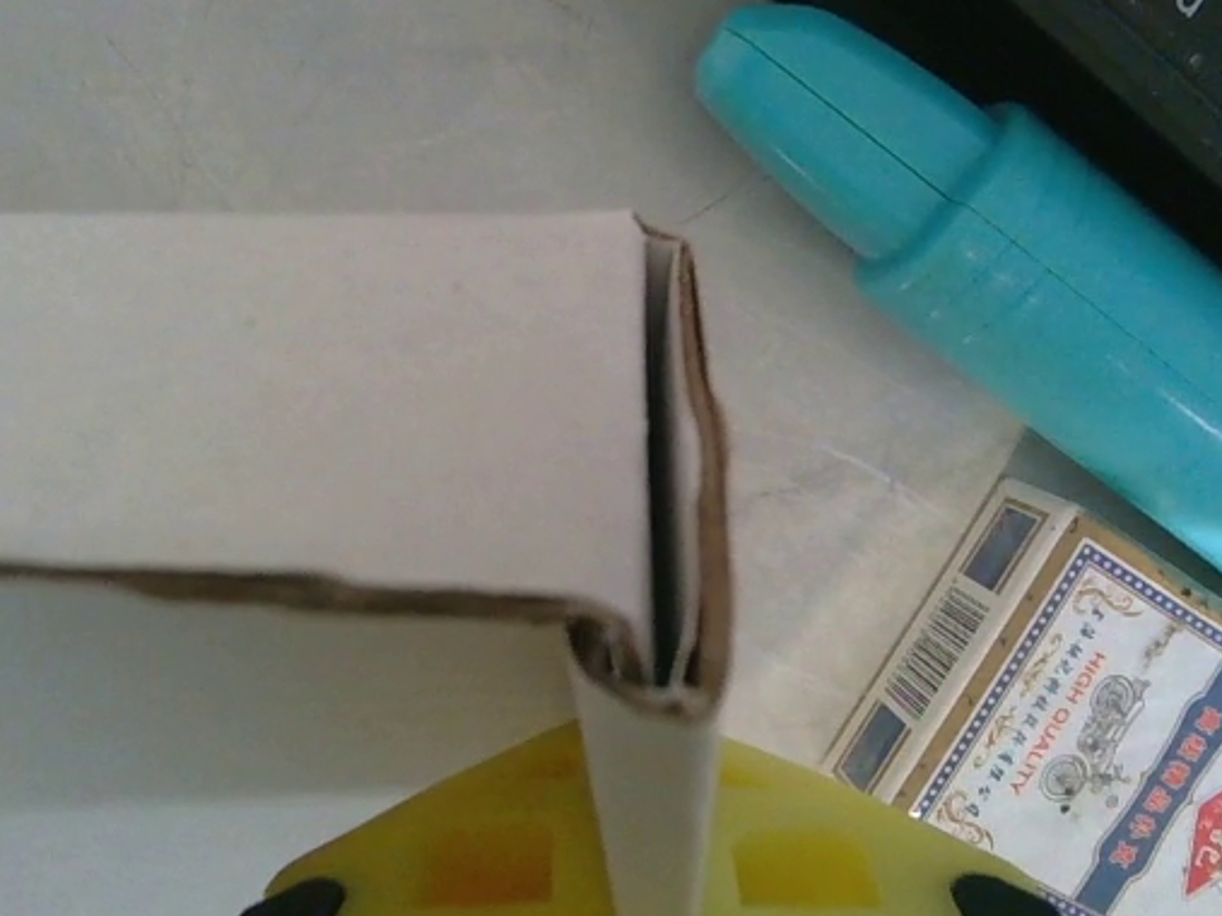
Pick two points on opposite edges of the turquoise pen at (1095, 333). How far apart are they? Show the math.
True span ≈ 3.0 cm
Endpoints: (1025, 420), (1174, 237)
Apparent span = √((1174 − 1025)² + (420 − 237)²) = 236 px
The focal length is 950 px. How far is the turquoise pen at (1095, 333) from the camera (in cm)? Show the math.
Distance from the camera = focal length × true span / apparent span = 950 × 3.0 / 236 = 12.1 cm
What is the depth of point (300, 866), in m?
0.066
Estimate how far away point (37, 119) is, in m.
0.121
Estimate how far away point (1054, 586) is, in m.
0.139
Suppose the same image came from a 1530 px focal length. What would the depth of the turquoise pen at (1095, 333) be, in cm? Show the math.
Distance from the camera = focal length × true span / apparent span = 1530 × 3.0 / 236 = 19.4 cm
